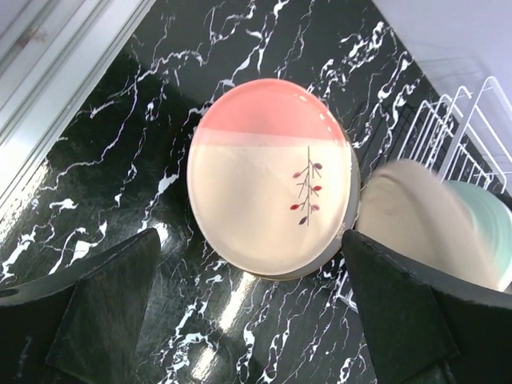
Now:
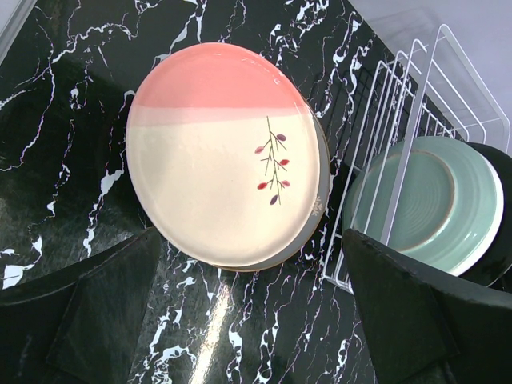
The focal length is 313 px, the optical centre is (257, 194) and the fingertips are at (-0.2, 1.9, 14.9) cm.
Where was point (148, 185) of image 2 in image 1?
[199, 193]
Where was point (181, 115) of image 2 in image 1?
[235, 138]
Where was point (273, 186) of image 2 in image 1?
[304, 208]
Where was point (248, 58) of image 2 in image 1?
[299, 94]
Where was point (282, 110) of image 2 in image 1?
[323, 142]
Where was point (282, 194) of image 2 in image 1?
[311, 217]
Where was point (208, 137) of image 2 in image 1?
[255, 158]
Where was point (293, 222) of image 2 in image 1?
[317, 242]
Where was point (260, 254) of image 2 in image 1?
[282, 266]
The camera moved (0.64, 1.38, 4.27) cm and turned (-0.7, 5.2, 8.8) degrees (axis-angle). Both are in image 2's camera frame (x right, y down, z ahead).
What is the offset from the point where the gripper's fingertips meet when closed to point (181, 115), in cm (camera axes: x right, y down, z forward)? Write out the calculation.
Same point in image 1: (235, 138)
Lens distortion: small
Without the rotation = (235, 138) rotated by (0.7, -5.2, -8.8) degrees = (197, 140)
Shift in y = 140 - 115 = 25 px
Pixels from centre = 140 - 194 = -54 px
Depth = (focal length * move down - pixels from centre * move ahead) / shift = (313 * 1.38 - (-54) * 4.27) / 25 = (431.94 - (-230.58)) / 25 = 662.52 / 25 = 26.5 cm
Right of the camera = (x - centre x) * depth / focal length = (181 - 257) * 26.5 / 313 = -6.4 cm
Down from the camera = (y - centre y) * depth / focal length = (115 - 194) * 26.5 / 313 = -6.7 cm
Offset = (right, down, depth) - fingertips = (-6.4, -6.7, 26.5) - (-0.2, 1.9, 14.9) = (-6.2, -8.6, 11.6) cm
Between the fingers? no
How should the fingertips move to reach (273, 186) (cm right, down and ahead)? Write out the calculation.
Same point in image 1: (304, 208)
Lens distortion: small
Without the rotation = (304, 208) rotated by (0.7, -5.2, -8.8) degrees = (277, 199)
Shift in y = 199 - 186 = 13 px
Pixels from centre = 199 - 194 = 5 px
Depth = (focal length * move down - pixels from centre * move ahead) / shift = (313 * 1.38 - 5 * 4.27) / 13 = (431.94 - 21.35) / 13 = 410.59 / 13 = 31.6 cm
Right of the camera = (x - centre x) * depth / focal length = (273 - 257) * 31.6 / 313 = 1.6 cm
Down from the camera = (y - centre y) * depth / focal length = (186 - 194) * 31.6 / 313 = -0.8 cm
Offset = (right, down, depth) - fingertips = (1.6, -0.8, 31.6) - (-0.2, 1.9, 14.9) = (1.8, -2.7, 16.7) cm
Between the fingers? no
